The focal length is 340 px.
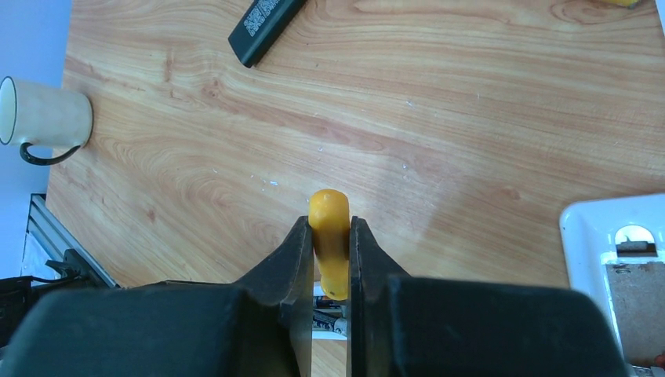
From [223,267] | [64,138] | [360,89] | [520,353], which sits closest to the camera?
[520,353]

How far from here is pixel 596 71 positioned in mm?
162

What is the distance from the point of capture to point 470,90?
0.20 m

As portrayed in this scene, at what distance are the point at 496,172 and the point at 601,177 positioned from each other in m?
0.05

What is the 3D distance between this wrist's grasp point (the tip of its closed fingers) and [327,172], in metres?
0.11

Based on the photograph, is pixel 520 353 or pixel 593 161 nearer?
pixel 520 353

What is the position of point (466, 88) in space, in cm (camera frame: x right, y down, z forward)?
(8.1, -5.7, 19.6)

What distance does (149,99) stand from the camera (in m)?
0.40

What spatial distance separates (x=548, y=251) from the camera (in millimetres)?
172

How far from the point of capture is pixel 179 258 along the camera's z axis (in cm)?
35.8

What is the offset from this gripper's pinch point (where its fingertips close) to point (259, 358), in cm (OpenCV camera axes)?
(-0.5, 0.9, -9.7)

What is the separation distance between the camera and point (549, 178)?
0.17 meters

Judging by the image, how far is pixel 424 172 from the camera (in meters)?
0.21

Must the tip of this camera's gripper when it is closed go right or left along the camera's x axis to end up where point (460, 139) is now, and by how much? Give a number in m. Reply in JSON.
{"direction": "right", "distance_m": 0.083}

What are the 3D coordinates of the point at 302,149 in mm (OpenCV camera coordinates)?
(-21, -29, 266)

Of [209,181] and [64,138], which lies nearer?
[209,181]

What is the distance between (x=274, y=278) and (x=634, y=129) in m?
0.18

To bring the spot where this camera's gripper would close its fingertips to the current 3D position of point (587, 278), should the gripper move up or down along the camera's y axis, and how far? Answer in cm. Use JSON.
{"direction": "down", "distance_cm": 2.3}

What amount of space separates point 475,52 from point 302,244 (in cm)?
15.9

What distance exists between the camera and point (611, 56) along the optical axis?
0.16 m

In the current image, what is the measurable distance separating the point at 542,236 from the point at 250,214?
0.22 m

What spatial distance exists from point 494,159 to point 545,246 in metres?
0.05

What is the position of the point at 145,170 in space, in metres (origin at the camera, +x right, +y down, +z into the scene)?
(-0.220, -0.020, 0.401)

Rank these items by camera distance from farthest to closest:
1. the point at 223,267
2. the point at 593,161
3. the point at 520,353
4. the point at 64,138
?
the point at 64,138, the point at 223,267, the point at 593,161, the point at 520,353

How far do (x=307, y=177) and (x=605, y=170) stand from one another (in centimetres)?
18.1

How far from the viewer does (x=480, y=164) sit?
192 millimetres

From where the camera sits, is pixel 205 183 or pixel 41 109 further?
pixel 41 109
